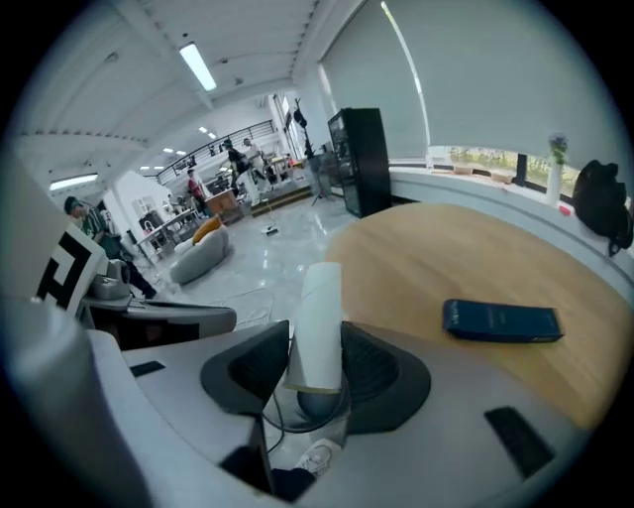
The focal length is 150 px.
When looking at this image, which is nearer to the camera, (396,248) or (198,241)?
(396,248)

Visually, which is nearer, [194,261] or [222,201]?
[194,261]

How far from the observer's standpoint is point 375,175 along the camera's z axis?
4.161ft

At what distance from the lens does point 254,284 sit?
1059mm

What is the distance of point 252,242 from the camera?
5.830 feet

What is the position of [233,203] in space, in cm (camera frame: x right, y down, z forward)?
(-187.5, -104.3, 301.9)

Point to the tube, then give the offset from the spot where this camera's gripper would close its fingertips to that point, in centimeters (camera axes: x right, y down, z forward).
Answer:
[320,312], offset (1.0, -0.9, -0.6)

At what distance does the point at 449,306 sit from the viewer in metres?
0.14

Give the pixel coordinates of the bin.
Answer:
(315, 405)

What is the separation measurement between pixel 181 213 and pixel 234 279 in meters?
2.96

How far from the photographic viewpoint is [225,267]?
1423 millimetres

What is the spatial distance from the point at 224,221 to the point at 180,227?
1501 millimetres

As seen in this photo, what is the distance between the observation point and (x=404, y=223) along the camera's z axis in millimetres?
358

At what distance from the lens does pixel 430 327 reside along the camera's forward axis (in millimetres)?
142

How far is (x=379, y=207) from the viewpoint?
143.9 cm

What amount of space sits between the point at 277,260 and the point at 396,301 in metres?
1.15

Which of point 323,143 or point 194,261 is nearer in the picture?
point 194,261

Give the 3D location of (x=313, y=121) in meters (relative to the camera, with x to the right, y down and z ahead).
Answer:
(-0.067, -2.659, 2.519)

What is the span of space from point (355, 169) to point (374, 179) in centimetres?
22.4
